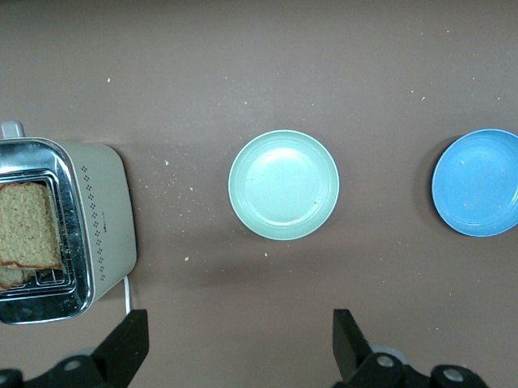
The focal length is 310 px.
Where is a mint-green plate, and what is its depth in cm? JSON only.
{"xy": [283, 179], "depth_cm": 57.8}
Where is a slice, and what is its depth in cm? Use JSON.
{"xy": [29, 246], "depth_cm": 38.7}
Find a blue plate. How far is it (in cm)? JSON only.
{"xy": [475, 175], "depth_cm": 57.8}
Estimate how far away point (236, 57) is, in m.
0.555
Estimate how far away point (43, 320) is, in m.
0.424
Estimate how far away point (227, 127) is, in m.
0.571
